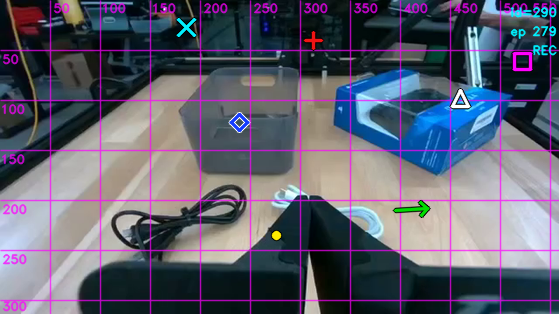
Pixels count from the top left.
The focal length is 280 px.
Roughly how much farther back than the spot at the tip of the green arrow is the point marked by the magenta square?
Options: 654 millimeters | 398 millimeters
398 millimeters
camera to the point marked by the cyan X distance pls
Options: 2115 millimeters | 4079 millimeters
2115 millimeters
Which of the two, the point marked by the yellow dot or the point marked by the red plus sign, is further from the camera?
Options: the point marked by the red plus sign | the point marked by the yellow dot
the point marked by the red plus sign
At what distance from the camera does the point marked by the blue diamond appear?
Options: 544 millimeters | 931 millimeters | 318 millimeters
318 millimeters
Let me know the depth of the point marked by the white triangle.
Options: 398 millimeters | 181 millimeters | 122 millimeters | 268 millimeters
398 millimeters
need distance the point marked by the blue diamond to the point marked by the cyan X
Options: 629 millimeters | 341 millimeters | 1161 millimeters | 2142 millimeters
2142 millimeters
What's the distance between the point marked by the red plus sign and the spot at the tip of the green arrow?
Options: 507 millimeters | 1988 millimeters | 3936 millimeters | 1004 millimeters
507 millimeters
